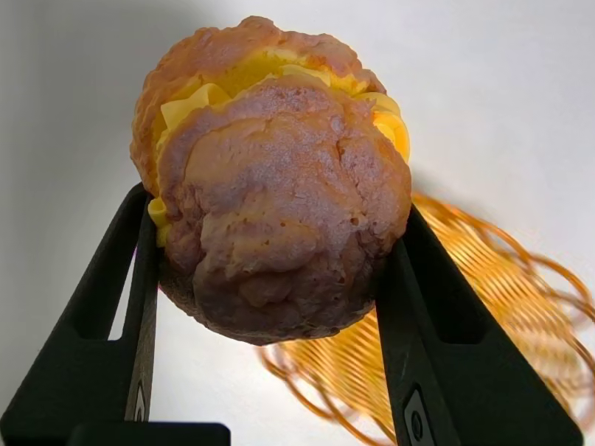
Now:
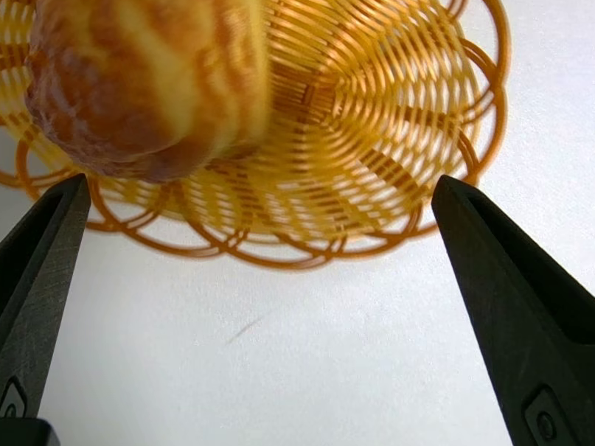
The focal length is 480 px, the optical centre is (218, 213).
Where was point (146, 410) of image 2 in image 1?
out of view
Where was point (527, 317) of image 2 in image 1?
on the gripper
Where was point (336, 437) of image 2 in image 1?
out of view
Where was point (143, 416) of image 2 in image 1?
out of view
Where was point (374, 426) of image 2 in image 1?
out of view
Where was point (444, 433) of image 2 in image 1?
out of view
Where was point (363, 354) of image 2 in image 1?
out of view
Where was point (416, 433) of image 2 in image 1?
out of view
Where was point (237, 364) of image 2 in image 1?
out of view
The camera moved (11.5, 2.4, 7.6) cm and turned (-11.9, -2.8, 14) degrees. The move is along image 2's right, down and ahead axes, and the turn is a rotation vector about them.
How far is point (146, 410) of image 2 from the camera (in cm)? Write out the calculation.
Same point in image 1: out of view, so can't triangulate
Depth ~ 24.3 cm
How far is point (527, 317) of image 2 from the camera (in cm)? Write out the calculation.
Same point in image 1: it moves with the camera, so can't triangulate
Depth ~ 8.0 cm
